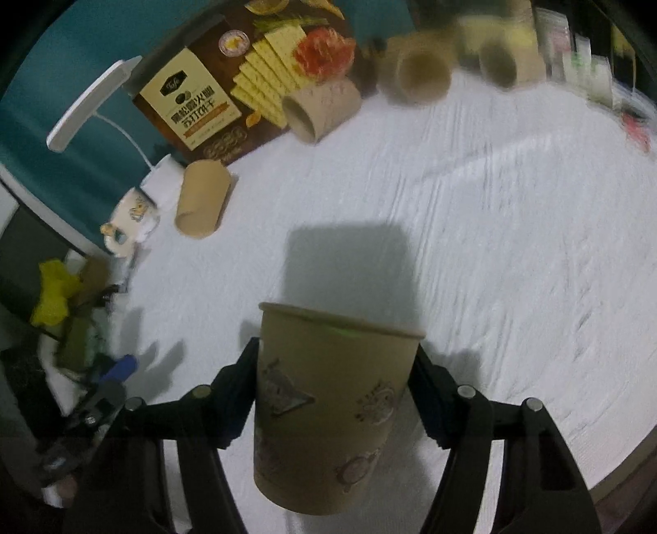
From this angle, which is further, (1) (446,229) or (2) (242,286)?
(2) (242,286)

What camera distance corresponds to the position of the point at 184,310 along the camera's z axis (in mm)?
236

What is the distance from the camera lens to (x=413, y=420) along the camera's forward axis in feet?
0.37

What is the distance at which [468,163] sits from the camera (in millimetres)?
174

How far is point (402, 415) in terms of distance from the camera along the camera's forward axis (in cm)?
11.8

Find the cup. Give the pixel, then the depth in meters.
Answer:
[329, 411], 0.073 meters

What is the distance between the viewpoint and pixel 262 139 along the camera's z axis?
0.34 meters

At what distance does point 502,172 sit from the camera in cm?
15.7

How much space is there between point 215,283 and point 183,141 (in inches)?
10.66

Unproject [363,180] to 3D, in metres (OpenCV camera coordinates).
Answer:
(0.028, -0.084, 0.214)

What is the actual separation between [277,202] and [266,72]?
203 mm

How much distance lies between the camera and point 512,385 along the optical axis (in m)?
0.10

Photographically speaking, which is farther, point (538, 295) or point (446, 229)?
point (446, 229)

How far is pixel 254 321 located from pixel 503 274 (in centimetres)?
18.0

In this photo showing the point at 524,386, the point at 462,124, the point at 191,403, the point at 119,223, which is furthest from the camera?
the point at 119,223

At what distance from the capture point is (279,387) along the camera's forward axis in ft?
0.25

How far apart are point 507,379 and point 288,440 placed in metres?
0.11

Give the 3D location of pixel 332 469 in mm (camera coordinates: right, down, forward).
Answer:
(0, 70, 71)
